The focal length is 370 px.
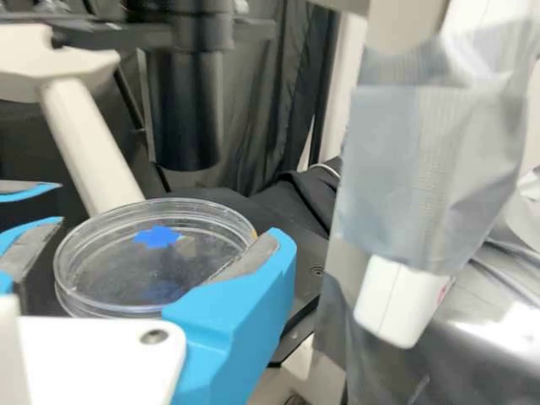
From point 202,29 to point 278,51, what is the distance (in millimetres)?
805

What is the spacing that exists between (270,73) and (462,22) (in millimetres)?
909

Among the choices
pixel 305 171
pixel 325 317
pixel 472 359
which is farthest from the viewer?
pixel 305 171

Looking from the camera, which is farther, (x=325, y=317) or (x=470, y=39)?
(x=325, y=317)

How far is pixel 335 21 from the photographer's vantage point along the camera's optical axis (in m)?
0.87

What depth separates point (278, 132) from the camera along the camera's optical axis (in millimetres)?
1059

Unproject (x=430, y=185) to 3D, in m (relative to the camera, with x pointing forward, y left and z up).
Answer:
(0.103, -0.044, 0.005)

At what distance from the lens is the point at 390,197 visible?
110mm

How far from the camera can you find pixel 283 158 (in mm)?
1083

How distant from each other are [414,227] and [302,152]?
94.2cm

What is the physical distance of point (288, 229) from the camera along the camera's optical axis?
31.6cm

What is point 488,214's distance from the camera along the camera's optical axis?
10.6 cm

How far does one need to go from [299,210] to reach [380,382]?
54.0 centimetres

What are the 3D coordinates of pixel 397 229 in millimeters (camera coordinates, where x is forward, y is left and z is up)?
(110, -37, -8)

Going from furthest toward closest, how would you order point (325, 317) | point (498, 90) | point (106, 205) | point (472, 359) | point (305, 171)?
1. point (305, 171)
2. point (106, 205)
3. point (325, 317)
4. point (472, 359)
5. point (498, 90)

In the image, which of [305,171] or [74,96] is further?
[305,171]

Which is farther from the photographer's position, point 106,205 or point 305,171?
point 305,171

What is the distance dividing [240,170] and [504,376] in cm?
95.2

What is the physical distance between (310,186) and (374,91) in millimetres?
631

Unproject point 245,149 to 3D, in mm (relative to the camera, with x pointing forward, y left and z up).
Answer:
(1024, 77, 147)

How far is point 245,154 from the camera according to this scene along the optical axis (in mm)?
1031

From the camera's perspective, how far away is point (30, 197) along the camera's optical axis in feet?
0.84

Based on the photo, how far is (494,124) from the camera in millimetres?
97
